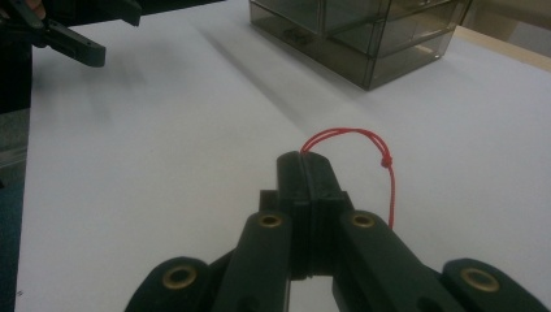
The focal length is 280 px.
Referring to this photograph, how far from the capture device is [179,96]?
0.949 ft

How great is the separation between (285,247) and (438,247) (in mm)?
155

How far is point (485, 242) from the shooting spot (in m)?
0.177

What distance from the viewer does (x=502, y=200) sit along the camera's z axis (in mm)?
198

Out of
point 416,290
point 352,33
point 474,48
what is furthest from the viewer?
point 474,48

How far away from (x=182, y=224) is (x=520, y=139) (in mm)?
284

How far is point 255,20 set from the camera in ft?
1.342

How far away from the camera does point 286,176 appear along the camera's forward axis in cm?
9.5

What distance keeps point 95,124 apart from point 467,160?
1.063 feet

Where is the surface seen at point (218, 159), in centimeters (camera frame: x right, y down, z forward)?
(-4.5, 0.3, 22.8)

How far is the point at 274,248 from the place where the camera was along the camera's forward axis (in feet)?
0.201

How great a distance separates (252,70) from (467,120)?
223mm

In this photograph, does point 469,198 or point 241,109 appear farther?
point 241,109

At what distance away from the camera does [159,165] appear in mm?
223

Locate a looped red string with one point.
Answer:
(386, 161)

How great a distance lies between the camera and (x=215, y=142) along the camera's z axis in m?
0.242

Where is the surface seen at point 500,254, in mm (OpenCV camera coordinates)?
(138, 60, 172)
